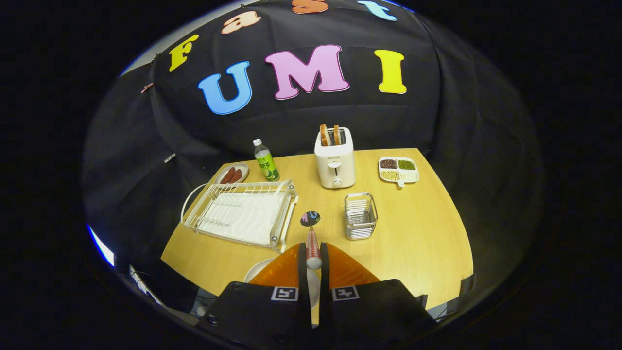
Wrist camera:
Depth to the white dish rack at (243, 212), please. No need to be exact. Approximately 20 inches.
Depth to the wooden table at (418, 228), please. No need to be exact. Approximately 14 inches.
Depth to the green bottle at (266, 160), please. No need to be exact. Approximately 22 inches.
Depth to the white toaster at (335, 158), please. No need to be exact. Approximately 18 inches.
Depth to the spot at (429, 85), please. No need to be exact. Approximately 20 inches.
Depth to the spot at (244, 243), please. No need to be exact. Approximately 16 inches.
